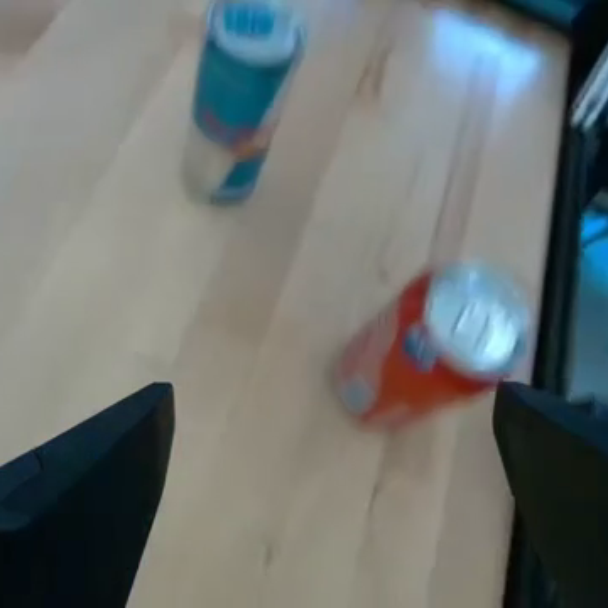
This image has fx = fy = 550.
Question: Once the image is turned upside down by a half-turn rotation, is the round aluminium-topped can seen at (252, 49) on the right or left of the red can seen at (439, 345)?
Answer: Right

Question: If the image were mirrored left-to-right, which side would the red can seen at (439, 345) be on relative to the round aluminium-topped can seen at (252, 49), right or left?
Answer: Left

